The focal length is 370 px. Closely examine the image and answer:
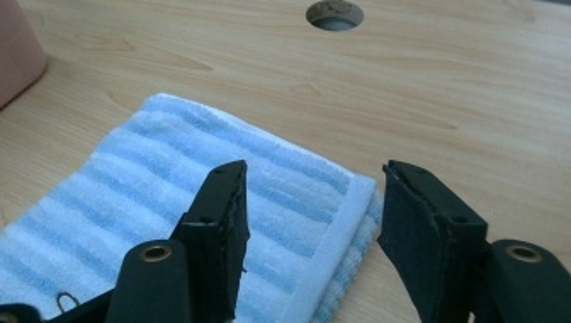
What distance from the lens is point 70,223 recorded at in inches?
6.98

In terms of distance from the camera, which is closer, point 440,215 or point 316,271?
point 440,215

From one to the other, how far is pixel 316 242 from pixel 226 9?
0.790 feet

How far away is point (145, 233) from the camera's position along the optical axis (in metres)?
0.176

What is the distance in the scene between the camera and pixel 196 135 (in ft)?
0.684

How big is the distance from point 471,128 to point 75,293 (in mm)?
235

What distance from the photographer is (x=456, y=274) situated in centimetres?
6.9

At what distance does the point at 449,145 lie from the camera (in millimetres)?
225

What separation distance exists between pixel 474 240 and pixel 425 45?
25.4 cm

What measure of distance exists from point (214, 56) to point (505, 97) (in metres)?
0.209

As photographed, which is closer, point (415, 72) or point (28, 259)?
point (28, 259)

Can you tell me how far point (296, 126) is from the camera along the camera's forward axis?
237mm

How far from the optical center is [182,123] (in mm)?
211

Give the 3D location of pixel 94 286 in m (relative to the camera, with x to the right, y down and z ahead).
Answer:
(-0.085, 0.055, 0.162)

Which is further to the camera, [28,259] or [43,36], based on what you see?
[43,36]

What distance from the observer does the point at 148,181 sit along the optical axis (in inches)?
7.57

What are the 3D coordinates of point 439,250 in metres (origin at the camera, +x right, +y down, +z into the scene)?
(0.029, 0.017, 0.070)

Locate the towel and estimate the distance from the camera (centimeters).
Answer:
(180, 192), 19.0 centimeters
